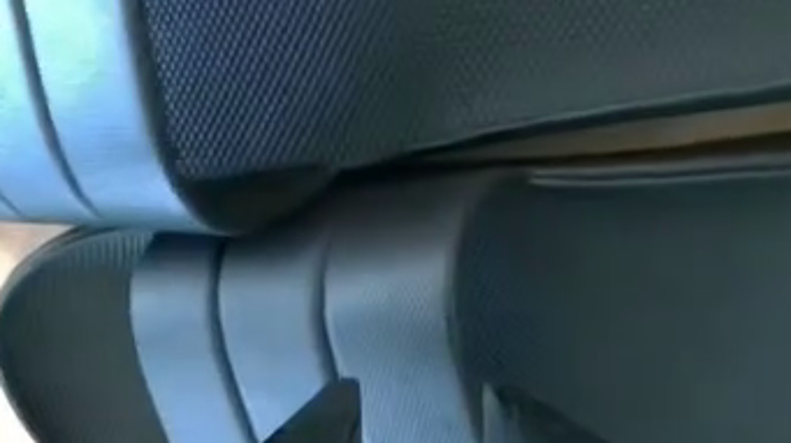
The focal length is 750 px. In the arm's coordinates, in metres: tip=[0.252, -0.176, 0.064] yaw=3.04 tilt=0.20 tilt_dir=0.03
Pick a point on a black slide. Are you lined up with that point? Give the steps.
Black slide: pixel (316, 330)
Going straight down, the gripper lands at: (447, 362)
Offset right in the image ≈ -0.023 m
Offset up in the image ≈ 0.002 m
Image right, in the arm's axes = (cos(yaw), sin(yaw)) = (cos(3.04), sin(3.04)) = (-0.995, 0.101)
Image up, in the arm's axes = (-sin(yaw), cos(yaw)) = (-0.101, -0.995)
Move = offset right × image right + offset up × image up = -0.023 × (-0.995, 0.101) + 0.002 × (-0.101, -0.995) = (0.023, -0.004) m
Goal = tip + move = (0.252, -0.176) + (0.023, -0.004) = (0.275, -0.180) m
Length of the move = √(0.023² + (-0.004)²) = 0.023 m
Lined up (within 0.02 m)? 0.023 ≥ 0.02, so no
